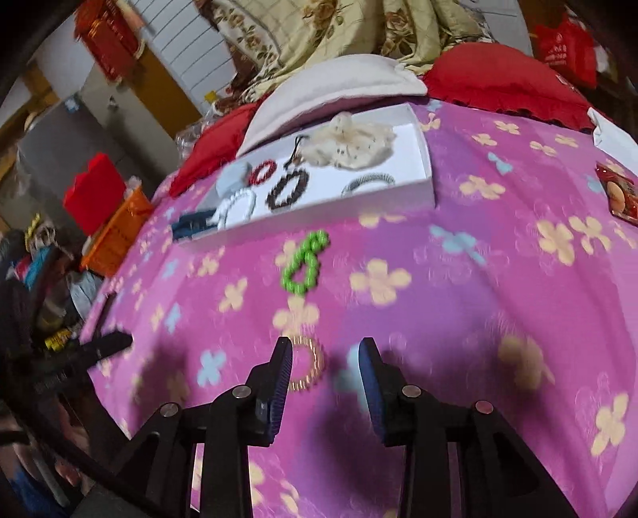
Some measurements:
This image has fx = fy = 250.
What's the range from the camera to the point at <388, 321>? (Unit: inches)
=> 6.1in.
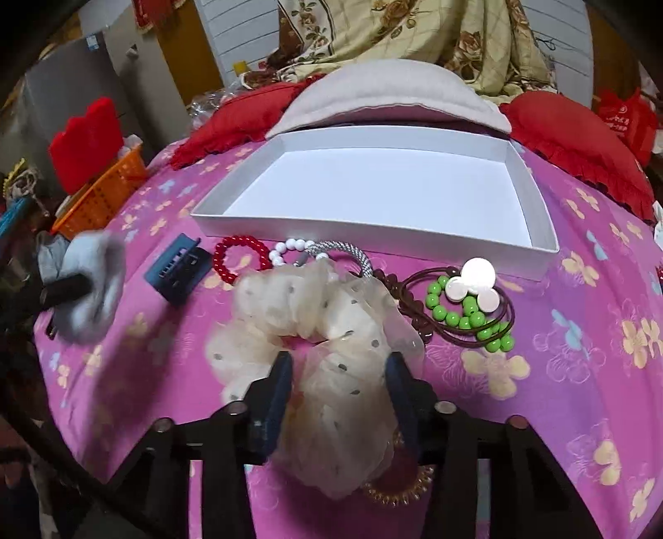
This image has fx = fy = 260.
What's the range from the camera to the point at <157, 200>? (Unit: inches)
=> 15.6in.
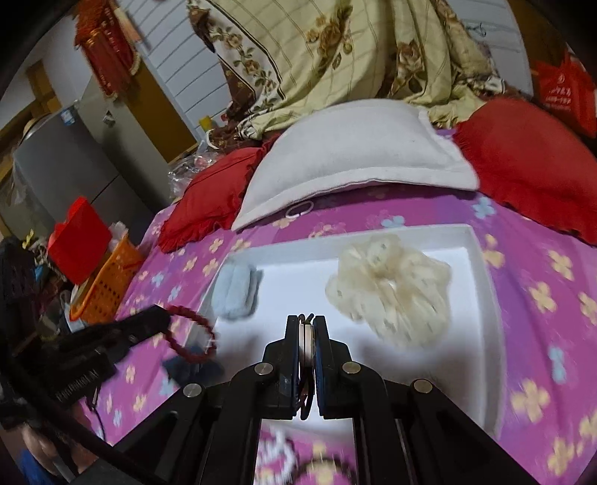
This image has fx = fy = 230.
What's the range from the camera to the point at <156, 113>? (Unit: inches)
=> 36.6in.
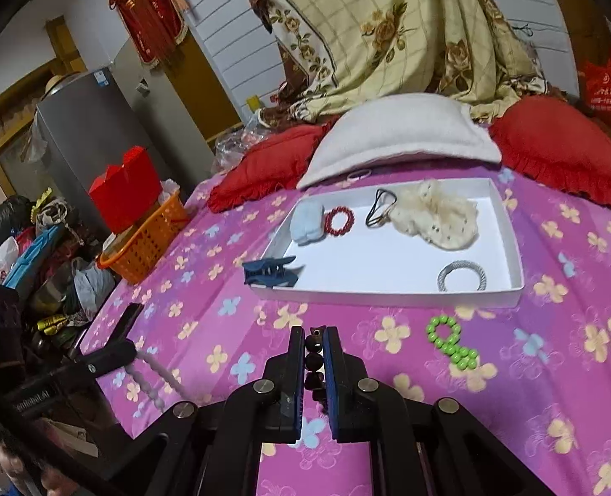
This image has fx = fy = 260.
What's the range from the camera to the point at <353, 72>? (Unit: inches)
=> 32.7in.
